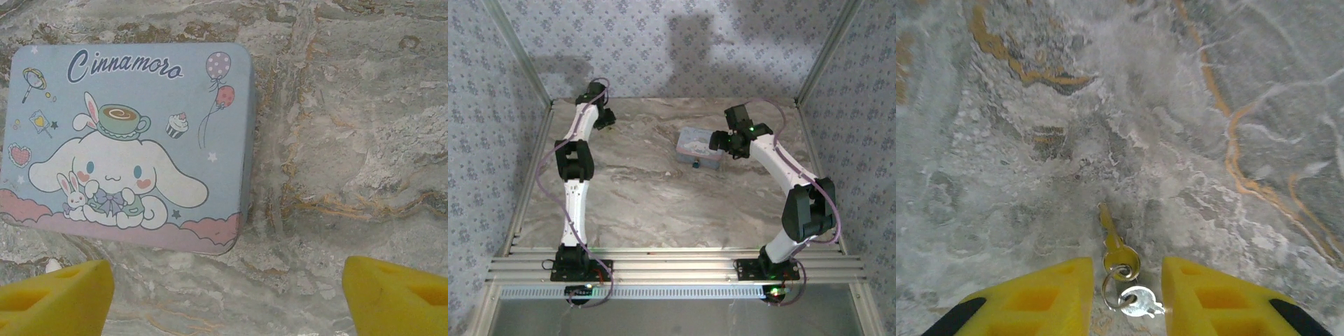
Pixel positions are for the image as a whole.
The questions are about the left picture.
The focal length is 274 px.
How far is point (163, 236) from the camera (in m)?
0.17
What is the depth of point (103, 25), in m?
0.27
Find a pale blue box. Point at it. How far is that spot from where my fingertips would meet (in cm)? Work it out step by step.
Where the fingertips would meet: pixel (227, 271), depth ≈ 9.3 cm
Pale blue box: pixel (127, 139), depth ≈ 17.5 cm
Forward = object depth - fingertip depth = 17.5 - 9.3 = 8.2 cm
Right of the fingertips ≈ -6.4 cm
Down from the fingertips ≈ -5.4 cm
Distance = √(forward² + right² + down²) = √(8.2² + (-6.4)² + (-5.4)²) = 11.7 cm
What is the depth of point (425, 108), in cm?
21.0
